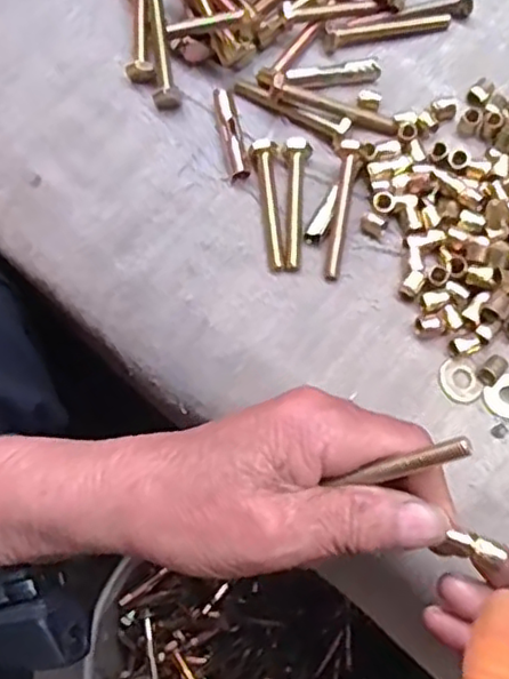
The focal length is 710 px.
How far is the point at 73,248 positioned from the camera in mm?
347

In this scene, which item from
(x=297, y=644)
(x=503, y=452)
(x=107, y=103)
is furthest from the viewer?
(x=297, y=644)

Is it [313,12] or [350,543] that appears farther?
[313,12]

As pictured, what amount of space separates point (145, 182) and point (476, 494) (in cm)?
21.3

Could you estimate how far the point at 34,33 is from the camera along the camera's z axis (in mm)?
381

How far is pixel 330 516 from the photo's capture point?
0.773ft

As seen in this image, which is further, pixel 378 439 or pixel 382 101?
pixel 382 101

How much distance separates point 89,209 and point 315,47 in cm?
14.6

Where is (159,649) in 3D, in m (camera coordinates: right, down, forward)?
(-0.077, 0.253, 0.571)

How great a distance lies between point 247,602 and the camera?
21.74 inches

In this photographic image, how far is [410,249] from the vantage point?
12.92 inches

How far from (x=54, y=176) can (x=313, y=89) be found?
135 mm

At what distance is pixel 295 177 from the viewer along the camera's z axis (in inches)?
13.82

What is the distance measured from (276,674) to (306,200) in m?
0.381

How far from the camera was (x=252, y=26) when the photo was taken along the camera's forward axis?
0.371 meters

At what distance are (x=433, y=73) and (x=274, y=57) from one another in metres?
0.082

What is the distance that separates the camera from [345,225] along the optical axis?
34.0 cm

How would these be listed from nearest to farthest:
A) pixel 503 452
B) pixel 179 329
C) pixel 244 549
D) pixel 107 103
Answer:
pixel 244 549 < pixel 503 452 < pixel 179 329 < pixel 107 103

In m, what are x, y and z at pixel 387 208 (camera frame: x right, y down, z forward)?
(0.063, -0.062, 0.337)

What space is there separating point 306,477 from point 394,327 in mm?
109

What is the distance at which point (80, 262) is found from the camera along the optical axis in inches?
13.54

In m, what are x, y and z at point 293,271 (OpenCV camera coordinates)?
(0.019, -0.032, 0.337)

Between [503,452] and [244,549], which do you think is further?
[503,452]
